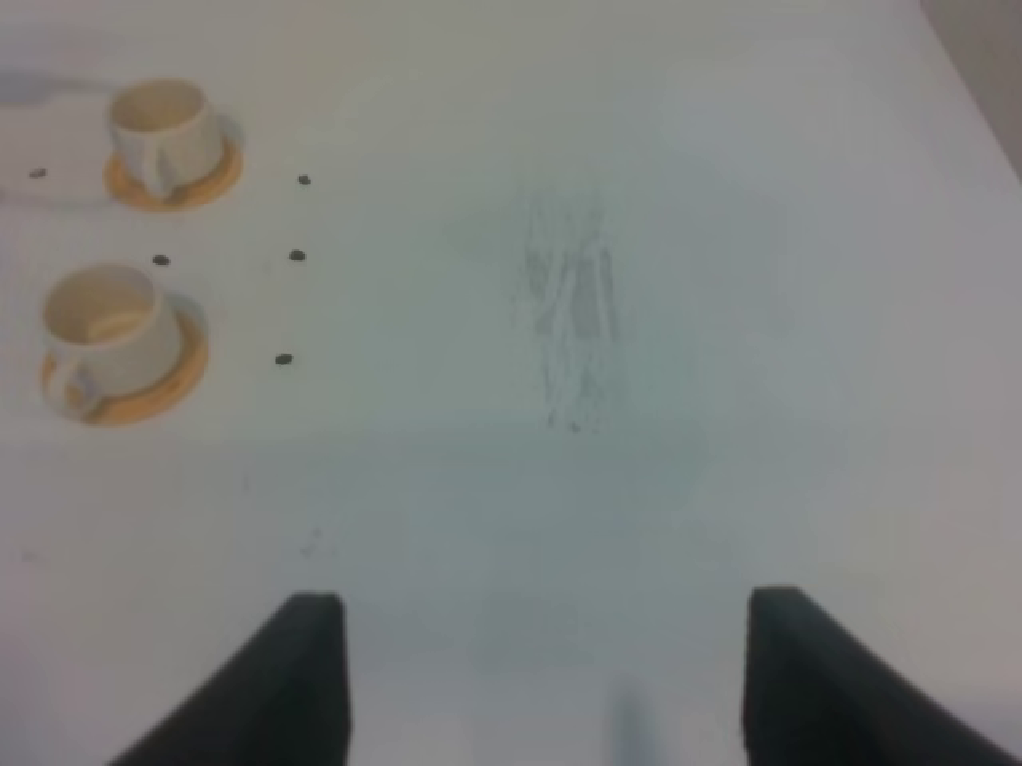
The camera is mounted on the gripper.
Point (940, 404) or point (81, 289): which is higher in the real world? Point (81, 289)
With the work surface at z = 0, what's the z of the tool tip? 23.6 cm
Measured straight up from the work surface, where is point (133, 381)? 2.1 cm
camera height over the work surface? 34.8 cm
